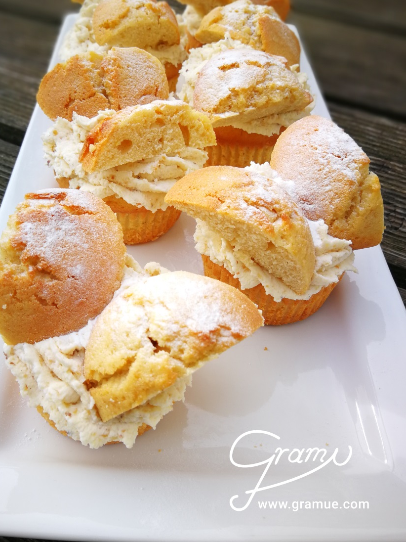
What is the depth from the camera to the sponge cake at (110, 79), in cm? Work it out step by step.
Opposite edges: (37, 97), (163, 66)
True size parallel to the image plane ≈ 7.2 cm
Apparent size = √((163 - 37)² + (97 - 66)²) = 130 px
Focal length ≈ 510 px
Distance = focal length × true size / apparent size = 510 × 7.2 / 130 = 28.2 cm
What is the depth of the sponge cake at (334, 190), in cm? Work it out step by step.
Opposite edges: (292, 123), (377, 245)
True size parallel to the image plane ≈ 7.0 cm
Apparent size = √((377 - 292)² + (245 - 123)²) = 149 px
Distance = focal length × true size / apparent size = 510 × 7.0 / 149 = 24.0 cm
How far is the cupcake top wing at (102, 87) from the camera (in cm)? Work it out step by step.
Opposite edges: (36, 97), (163, 66)
True size parallel to the image plane ≈ 7.2 cm
Apparent size = √((163 - 36)² + (97 - 66)²) = 131 px
Distance = focal length × true size / apparent size = 510 × 7.2 / 131 = 28.0 cm
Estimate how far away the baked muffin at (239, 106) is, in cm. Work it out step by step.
Opposite edges: (181, 99), (313, 99)
True size parallel to the image plane ≈ 8.5 cm
Apparent size = 313 - 181 = 132 px
Distance = focal length × true size / apparent size = 510 × 8.5 / 132 = 32.8 cm
